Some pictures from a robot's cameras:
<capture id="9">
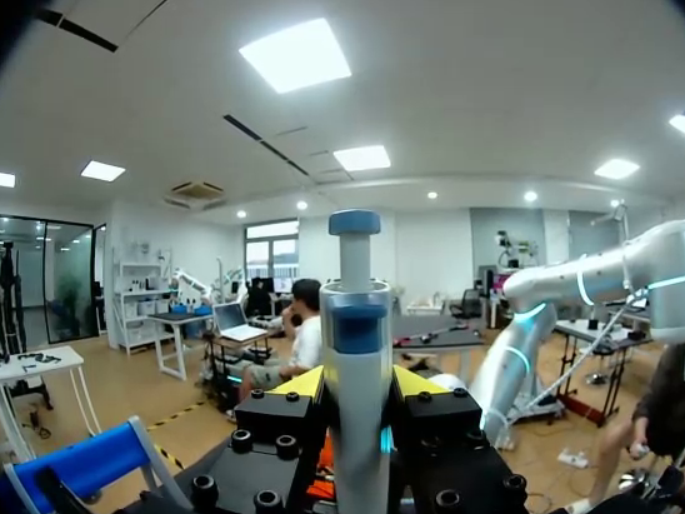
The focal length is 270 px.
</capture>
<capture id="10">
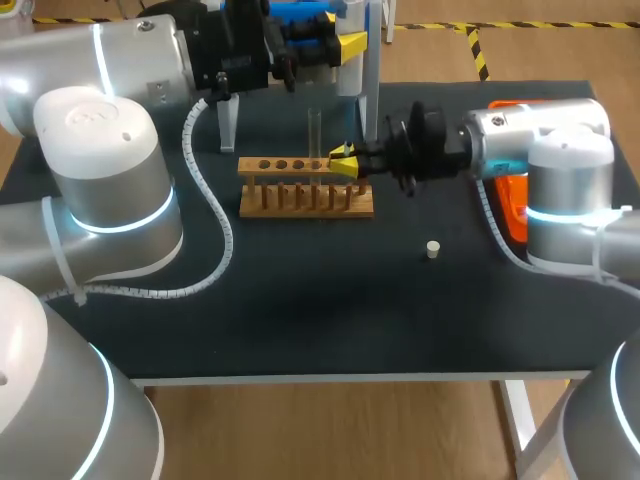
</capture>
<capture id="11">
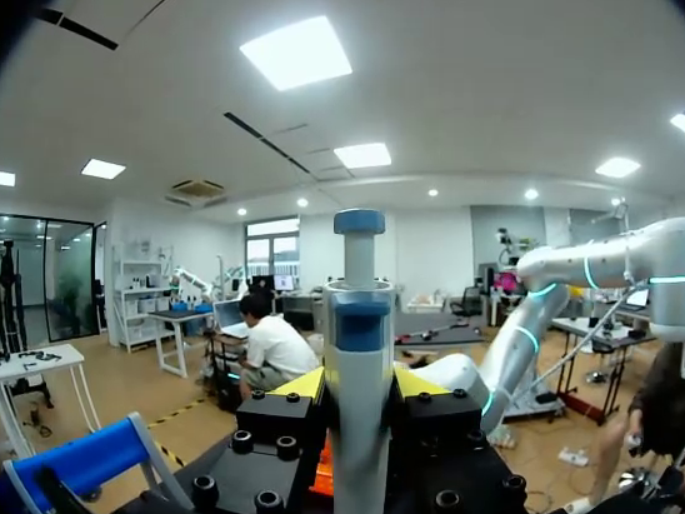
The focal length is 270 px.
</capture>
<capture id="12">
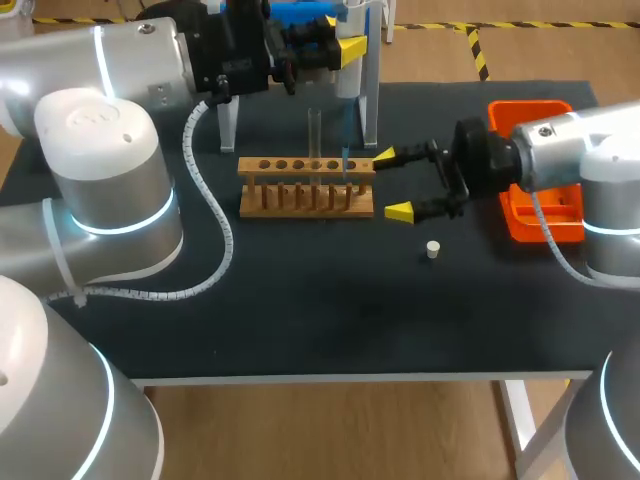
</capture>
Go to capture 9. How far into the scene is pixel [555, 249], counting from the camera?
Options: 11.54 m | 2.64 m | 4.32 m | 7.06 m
4.32 m
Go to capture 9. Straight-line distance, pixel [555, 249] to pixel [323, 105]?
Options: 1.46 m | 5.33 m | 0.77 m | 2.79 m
5.33 m
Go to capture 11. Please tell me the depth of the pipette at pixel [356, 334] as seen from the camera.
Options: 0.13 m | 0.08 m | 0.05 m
0.08 m
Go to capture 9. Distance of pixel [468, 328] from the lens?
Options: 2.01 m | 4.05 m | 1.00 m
2.01 m
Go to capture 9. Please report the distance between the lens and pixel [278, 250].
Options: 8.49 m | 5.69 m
5.69 m
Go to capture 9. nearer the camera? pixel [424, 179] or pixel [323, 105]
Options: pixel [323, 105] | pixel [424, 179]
pixel [323, 105]
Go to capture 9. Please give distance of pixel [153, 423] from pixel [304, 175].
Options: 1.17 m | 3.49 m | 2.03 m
3.49 m
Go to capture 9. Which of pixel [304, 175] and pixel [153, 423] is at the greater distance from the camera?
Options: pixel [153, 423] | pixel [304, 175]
pixel [304, 175]
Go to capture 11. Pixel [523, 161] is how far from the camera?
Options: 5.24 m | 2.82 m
2.82 m
